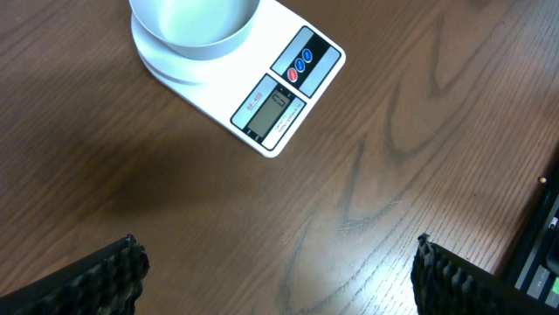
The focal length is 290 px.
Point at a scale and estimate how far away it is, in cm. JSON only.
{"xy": [257, 87], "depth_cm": 30.3}
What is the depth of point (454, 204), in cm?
31.4
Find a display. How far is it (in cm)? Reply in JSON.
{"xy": [278, 101], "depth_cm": 30.6}
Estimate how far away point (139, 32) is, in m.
0.288
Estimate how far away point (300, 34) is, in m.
0.318
